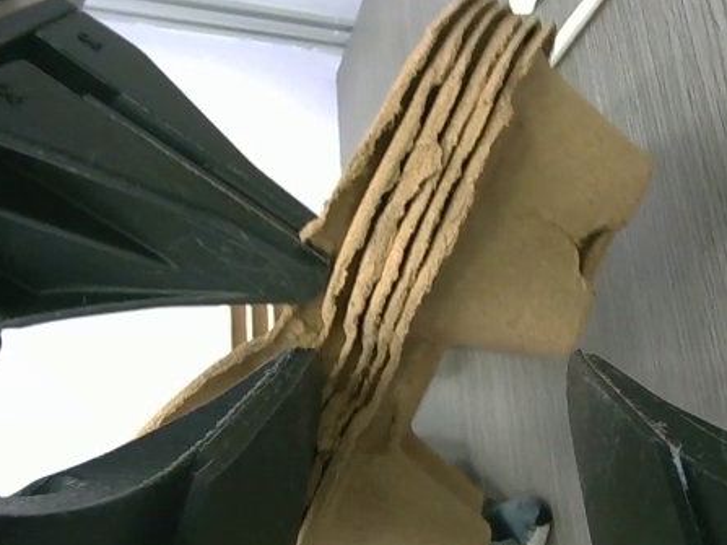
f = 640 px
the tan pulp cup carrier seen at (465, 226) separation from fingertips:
3.3 centimeters
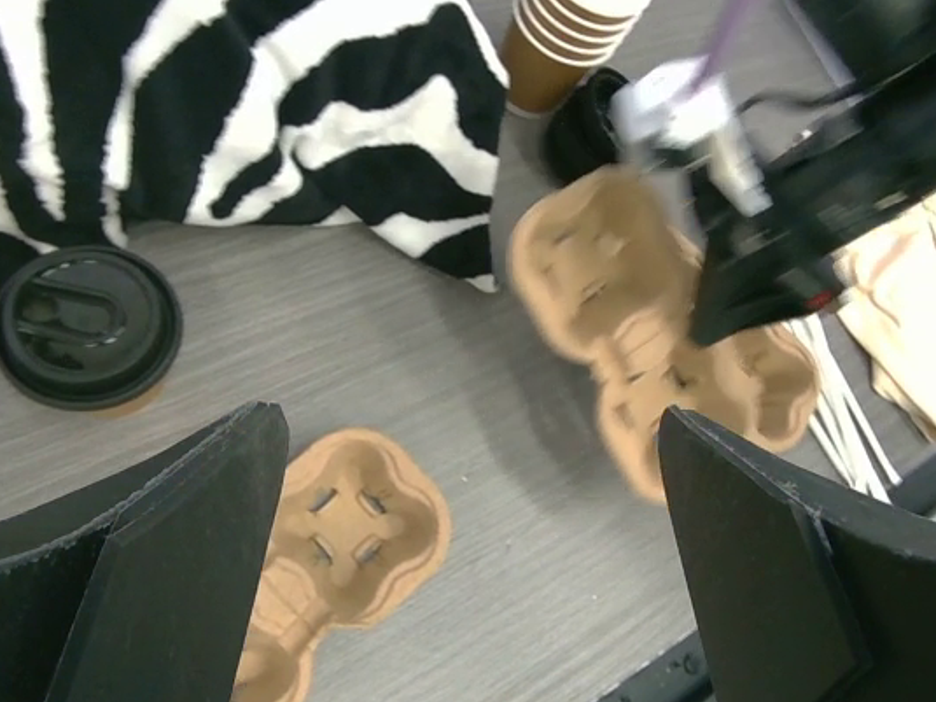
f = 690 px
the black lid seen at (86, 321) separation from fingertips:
27.6 centimeters
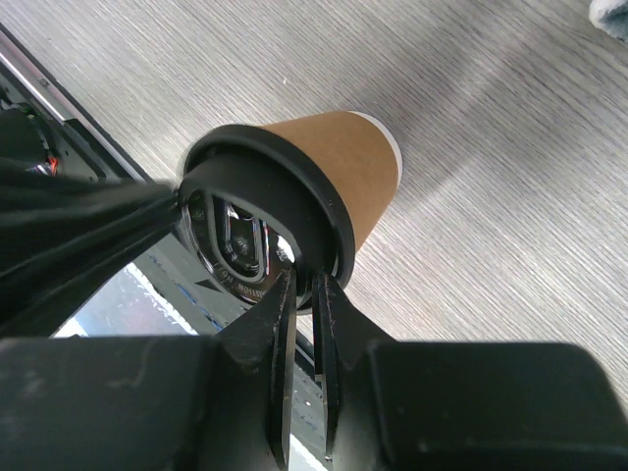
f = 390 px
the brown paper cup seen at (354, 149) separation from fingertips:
6.3 centimeters
